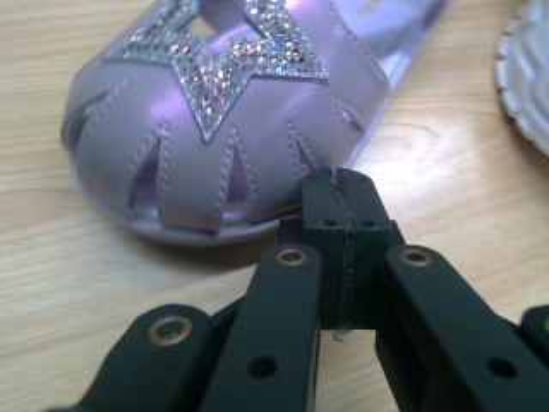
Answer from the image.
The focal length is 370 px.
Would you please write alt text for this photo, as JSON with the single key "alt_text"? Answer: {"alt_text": "A black robotic gripper beside the toe of a shiny lilac shoe with a sparkly star, on a light wood-grain surface."}
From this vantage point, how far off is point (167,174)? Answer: Approx. 94 millimetres.
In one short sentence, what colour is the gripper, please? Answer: The gripper is black.
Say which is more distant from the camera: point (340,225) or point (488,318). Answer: Point (340,225).
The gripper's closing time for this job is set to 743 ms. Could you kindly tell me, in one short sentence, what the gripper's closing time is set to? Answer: The gripper's closing time is set to 743 ms.
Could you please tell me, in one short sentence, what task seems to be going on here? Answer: The gripper seems to be reaching for or handling a shoe on a table.
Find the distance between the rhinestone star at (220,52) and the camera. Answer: Approx. 95 millimetres.
